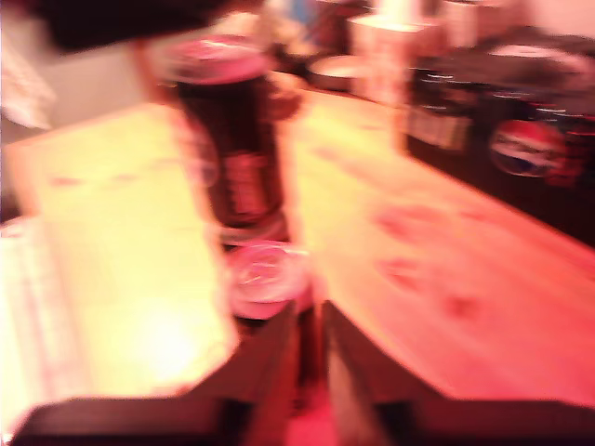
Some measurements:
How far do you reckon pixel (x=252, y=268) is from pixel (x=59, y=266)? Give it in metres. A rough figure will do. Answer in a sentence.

A straight line from pixel (x=252, y=268) to pixel (x=59, y=266) would be 0.31 metres long.

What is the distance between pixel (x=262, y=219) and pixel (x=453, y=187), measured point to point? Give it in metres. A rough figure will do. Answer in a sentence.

Between pixel (x=262, y=219) and pixel (x=453, y=187), the distance is 0.32 metres.

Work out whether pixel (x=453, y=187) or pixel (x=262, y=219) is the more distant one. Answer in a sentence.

Measured from the camera, the farther of pixel (x=453, y=187) and pixel (x=262, y=219) is pixel (x=453, y=187).

